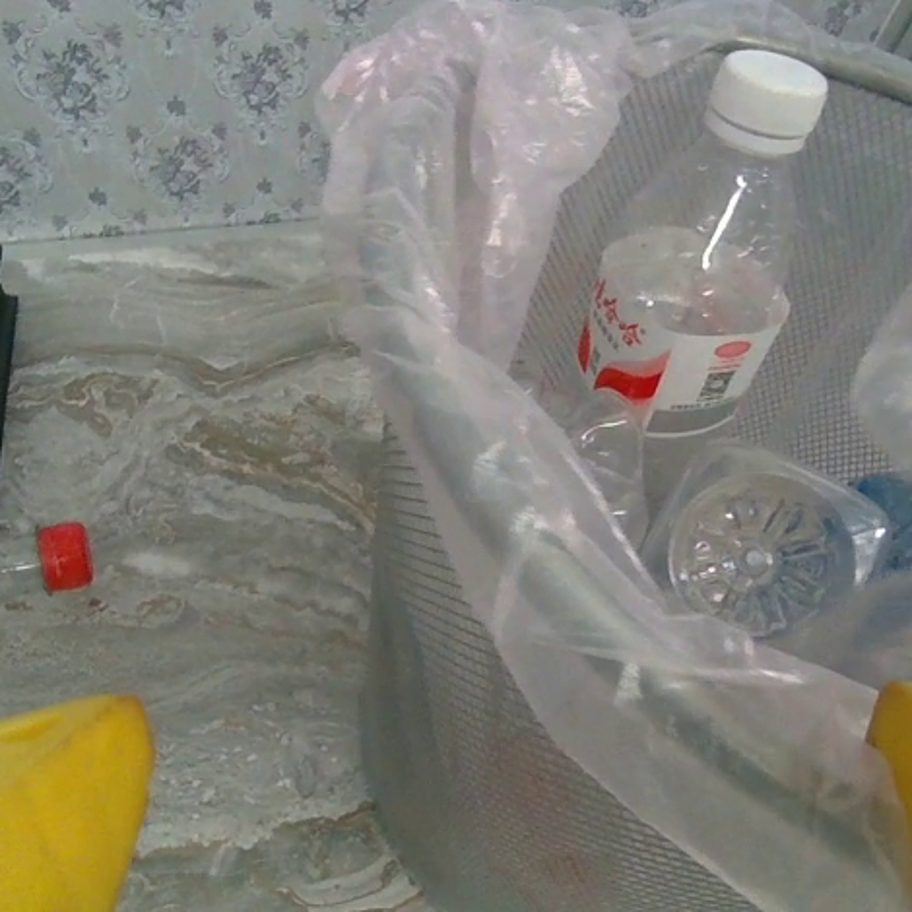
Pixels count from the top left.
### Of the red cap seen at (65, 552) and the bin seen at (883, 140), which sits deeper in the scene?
The red cap.

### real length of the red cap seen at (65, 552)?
Approximately 0.029 m.

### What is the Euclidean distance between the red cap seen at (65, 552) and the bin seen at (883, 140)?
Approximately 0.362 m.

